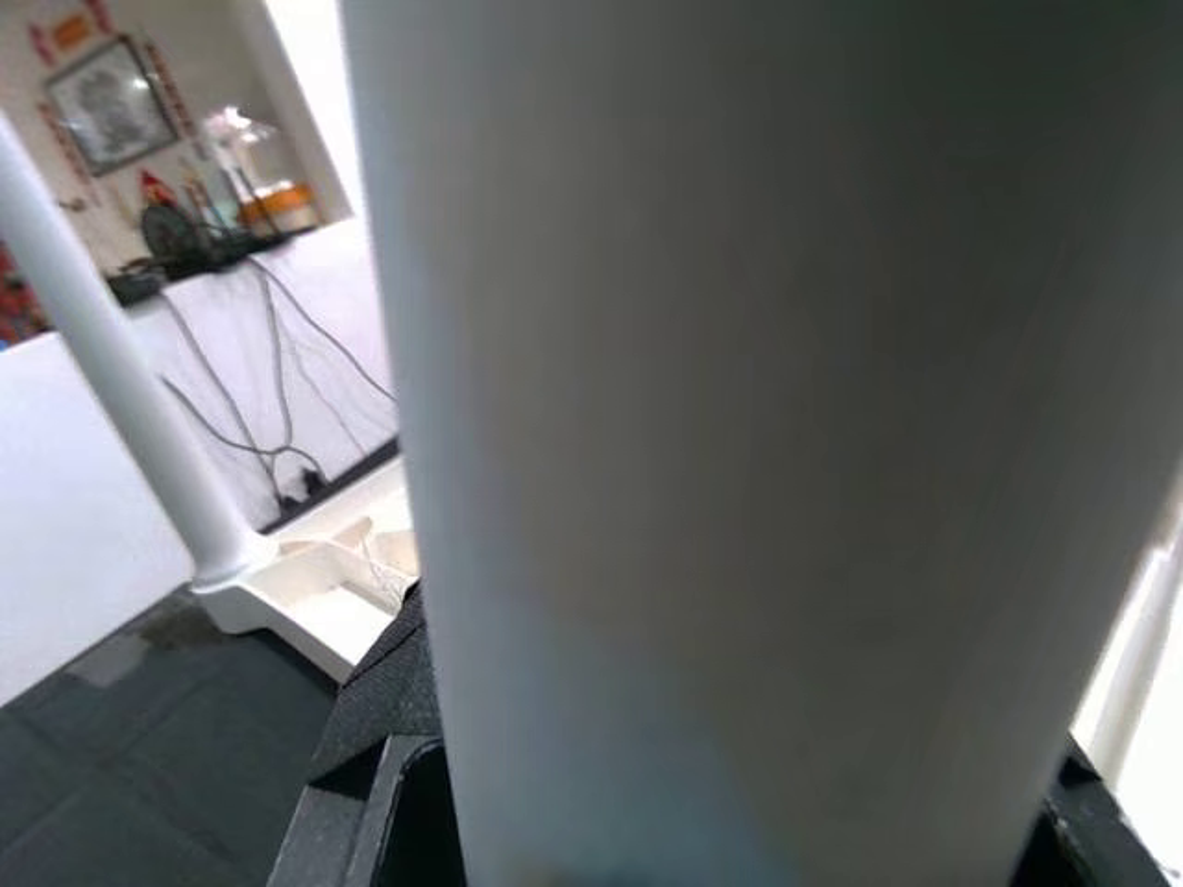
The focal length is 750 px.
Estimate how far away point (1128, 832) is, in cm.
6.2
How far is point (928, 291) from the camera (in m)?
0.04
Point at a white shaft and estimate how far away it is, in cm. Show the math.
Location: (39, 235)
Endpoints: (80, 366), (132, 335)
Size in pixels = √((132 − 80)² + (366 − 335)²) = 61 px
Actual size ≈ 3.4 cm
Depth = focal length × actual size / size in pixels = 750 × 3.4 / 61 = 41.8 cm
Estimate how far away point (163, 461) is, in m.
0.43
